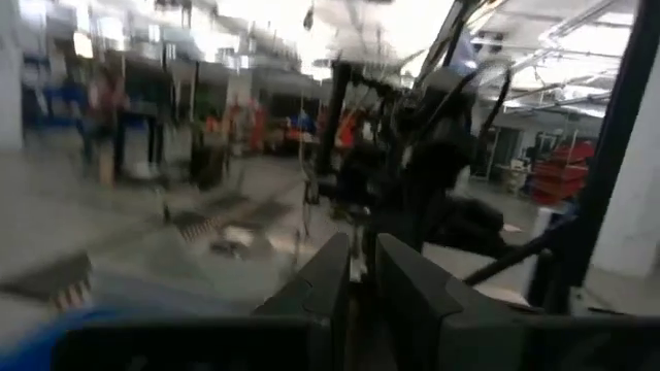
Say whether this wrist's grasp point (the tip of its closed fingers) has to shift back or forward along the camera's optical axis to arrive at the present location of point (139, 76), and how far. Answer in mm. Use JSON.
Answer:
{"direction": "forward", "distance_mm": 4205}

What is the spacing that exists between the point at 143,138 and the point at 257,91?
1.619 m

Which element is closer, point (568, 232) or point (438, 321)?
point (438, 321)

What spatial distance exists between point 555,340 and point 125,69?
207.45 inches

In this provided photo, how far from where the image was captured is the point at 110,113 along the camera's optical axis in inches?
169.25

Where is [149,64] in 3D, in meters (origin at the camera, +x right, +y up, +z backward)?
(-2.409, 1.625, -4.332)

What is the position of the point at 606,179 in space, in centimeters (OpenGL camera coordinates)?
(49.6, 1.6, -59.8)

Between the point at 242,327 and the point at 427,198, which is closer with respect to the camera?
the point at 242,327

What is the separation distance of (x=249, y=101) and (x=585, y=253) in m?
4.522

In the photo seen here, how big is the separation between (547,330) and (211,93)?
16.307 feet

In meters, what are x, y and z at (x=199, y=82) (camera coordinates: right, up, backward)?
(-1.802, 1.425, -4.485)

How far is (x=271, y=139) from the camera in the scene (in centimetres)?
474.0

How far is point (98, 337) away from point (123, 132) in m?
5.104

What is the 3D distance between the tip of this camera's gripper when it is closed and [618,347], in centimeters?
7.7

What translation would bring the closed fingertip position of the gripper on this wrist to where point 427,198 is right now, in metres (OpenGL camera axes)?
(0.093, 0.008, -0.253)

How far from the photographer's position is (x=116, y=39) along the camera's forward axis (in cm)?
423.0

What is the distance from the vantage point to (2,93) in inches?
157.07

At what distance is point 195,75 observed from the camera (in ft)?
14.643

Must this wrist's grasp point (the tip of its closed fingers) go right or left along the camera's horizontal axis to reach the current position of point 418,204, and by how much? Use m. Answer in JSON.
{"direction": "right", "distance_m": 0.083}

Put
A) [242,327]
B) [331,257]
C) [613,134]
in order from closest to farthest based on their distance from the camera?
[242,327], [331,257], [613,134]

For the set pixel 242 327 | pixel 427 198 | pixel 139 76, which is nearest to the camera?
pixel 242 327

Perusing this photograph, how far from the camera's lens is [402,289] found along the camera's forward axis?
0.077 metres

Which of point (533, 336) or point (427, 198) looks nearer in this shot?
point (533, 336)

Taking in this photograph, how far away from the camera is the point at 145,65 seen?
4.323 m

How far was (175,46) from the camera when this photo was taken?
4.377 metres

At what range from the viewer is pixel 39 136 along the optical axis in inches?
162.86
